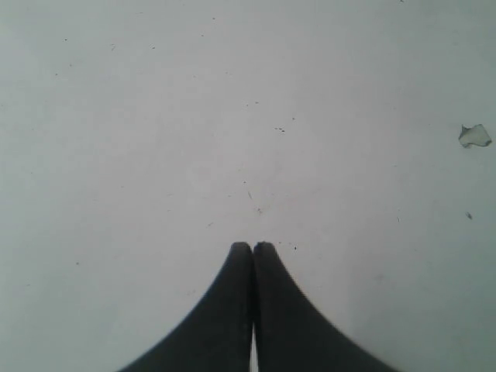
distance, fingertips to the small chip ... 233 millimetres
